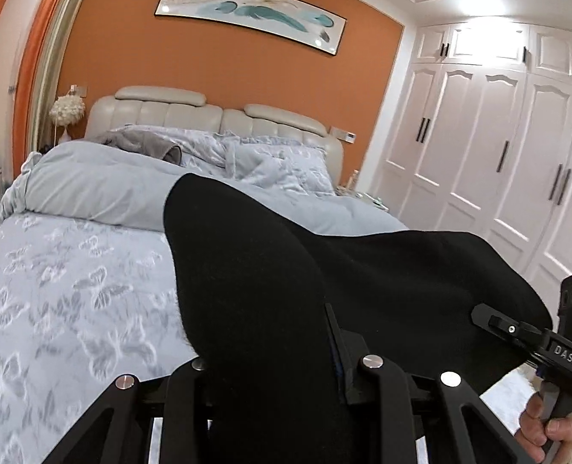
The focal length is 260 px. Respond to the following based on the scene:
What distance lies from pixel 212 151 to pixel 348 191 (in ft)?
4.382

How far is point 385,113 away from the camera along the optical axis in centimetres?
212.6

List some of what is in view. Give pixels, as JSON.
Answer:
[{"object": "bed", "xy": [53, 286]}, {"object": "black pants", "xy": [373, 274]}]

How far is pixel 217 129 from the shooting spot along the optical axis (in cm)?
155.0

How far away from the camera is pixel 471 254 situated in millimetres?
215

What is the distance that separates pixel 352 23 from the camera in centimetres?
166.0

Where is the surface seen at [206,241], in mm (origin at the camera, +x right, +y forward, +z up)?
(-38, 121, -4)

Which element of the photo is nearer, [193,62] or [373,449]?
[373,449]

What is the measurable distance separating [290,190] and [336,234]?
45.3 centimetres

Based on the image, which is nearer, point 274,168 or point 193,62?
point 274,168

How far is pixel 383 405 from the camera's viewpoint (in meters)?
0.061

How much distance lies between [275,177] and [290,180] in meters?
0.093

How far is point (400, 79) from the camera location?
2.005 metres

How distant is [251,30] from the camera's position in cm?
149.8

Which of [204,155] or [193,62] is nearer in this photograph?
[204,155]

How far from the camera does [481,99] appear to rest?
1285mm

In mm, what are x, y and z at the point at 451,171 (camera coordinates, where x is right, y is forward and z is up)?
(1175, 1578, 443)

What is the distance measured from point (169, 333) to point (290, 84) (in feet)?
6.154
